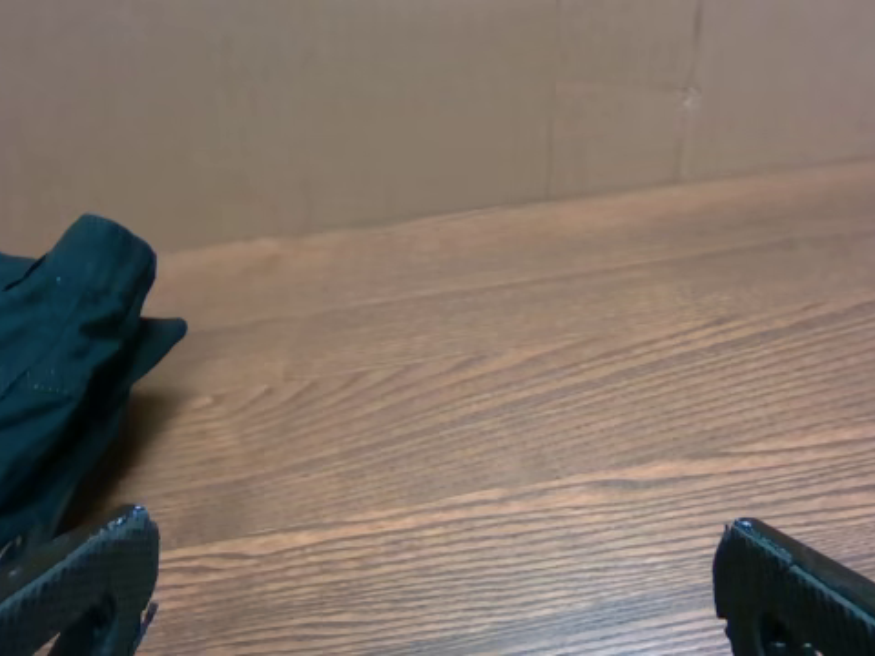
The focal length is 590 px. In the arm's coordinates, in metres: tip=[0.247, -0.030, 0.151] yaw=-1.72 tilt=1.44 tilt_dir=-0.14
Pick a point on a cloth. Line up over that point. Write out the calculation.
Cloth: at (8, 345)
Going straight down, the gripper lands: below the picture
Gap right in the picture ≈ -0.195 m
Gap up in the picture ≈ 0.152 m
Picture right, in the arm's axes = (cos(yaw), sin(yaw)) = (cos(-1.72), sin(-1.72)) = (-0.149, -0.989)
Picture up, in the arm's axes = (-sin(yaw), cos(yaw)) = (0.989, -0.149)
Move = gap right * picture right + gap up * picture up = -0.195 * (-0.149, -0.989) + 0.152 * (0.989, -0.149) = (0.179, 0.170) m
Goal = tip + move = (0.247, -0.030) + (0.179, 0.170) = (0.426, 0.140) m
Length of the move = sqrt(0.179^2 + 0.170^2) = 0.247 m
Lined up before the move (within 0.02 m)? 0.247 >= 0.02, so no
